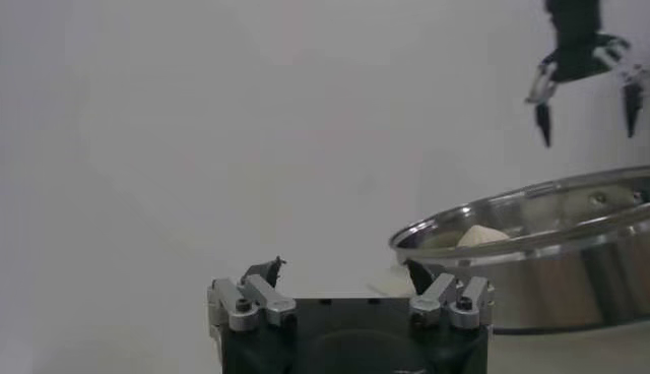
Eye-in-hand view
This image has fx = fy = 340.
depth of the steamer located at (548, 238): 23.7cm.
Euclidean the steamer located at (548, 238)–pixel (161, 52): 64.1cm.
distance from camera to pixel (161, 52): 59.4cm.
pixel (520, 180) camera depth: 77.1cm.
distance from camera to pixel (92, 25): 57.1cm.
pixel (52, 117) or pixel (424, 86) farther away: Pixel (424, 86).
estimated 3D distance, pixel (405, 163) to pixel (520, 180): 29.2cm.
